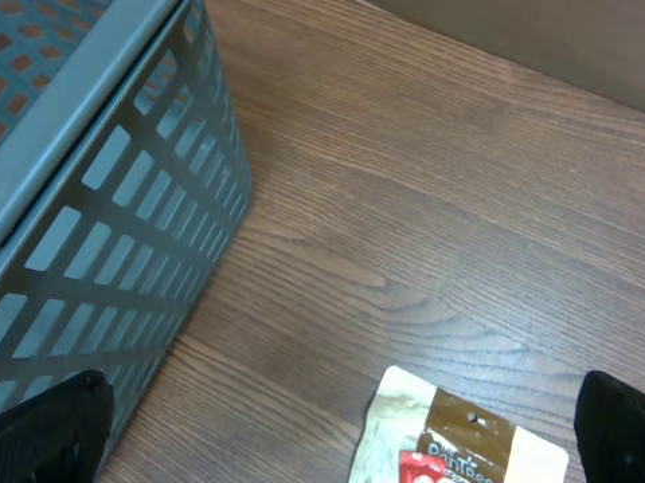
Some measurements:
The straight-line distance between the gripper tips and the grey basket seen at <73, 246> is 146 mm.
With respect to the fingers, the brown snack bag seen at <422, 421> is located on the right.
In the eye-in-hand camera, the up/down gap between the gripper's aim and the brown snack bag seen at <422, 421> is 208 mm down.
Looking down the gripper's axis, the fingertips are behind the brown snack bag seen at <422, 421> by 177 mm.
